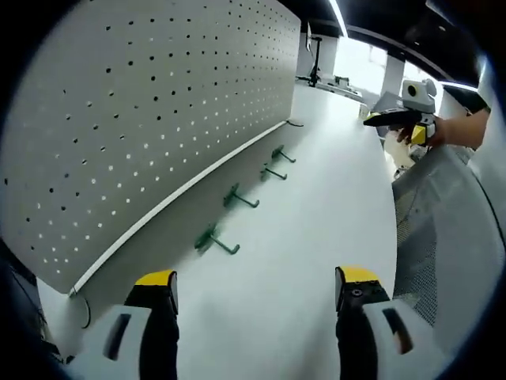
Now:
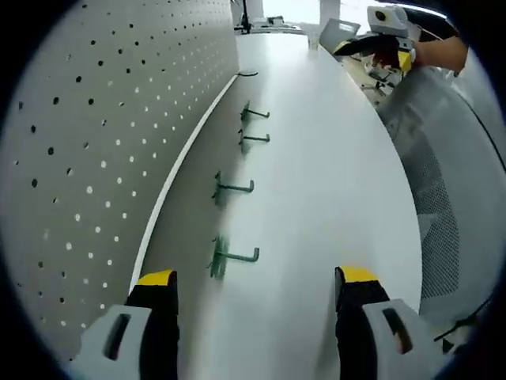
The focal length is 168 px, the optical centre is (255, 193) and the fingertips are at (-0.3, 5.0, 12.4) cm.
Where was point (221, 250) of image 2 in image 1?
[212, 235]
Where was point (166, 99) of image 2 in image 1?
[210, 122]
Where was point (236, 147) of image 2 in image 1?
[257, 174]
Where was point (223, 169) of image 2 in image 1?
[241, 184]
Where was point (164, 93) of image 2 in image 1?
[211, 117]
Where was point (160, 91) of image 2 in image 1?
[208, 113]
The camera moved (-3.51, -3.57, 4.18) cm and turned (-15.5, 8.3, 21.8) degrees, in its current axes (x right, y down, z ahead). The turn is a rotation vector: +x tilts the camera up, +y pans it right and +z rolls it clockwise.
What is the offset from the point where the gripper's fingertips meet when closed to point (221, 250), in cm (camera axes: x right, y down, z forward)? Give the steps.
In image 1: (212, 235)
Lens distortion: small
Corrected for the turn = (212, 235) rotated by (15.5, -8.3, -21.8) degrees = (198, 208)
Parallax in y = 208 - 250 = -42 px
Pixels from centre = 208 - 193 = 15 px
Depth = (focal length * move down - pixels from centre * move ahead) / parallax = (168 * (-3.57) - 15 * 4.18) / (-42) = (-599.76 - 62.7) / (-42) = -662.46 / (-42) = 15.8 cm
Right of the camera ~ -3.3 cm
Down from the camera ~ 5.7 cm
From the fingertips = (right, down, depth) - fingertips = (-3.3, 5.7, 15.8) - (-0.3, 5.0, 12.4) = (-3.0, 0.7, 3.4) cm
Between the fingers? no
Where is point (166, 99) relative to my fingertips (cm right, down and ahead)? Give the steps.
In image 1: (210, 122)
Lens distortion: too large to triangulate
Depth ~ 16.4 cm
Right of the camera ~ -11.2 cm
Down from the camera ~ -11.8 cm
From the fingertips = (right, down, depth) - fingertips = (-11.2, -11.8, 16.4) - (-0.3, 5.0, 12.4) = (-10.9, -16.8, 4.0) cm
Between the fingers? no
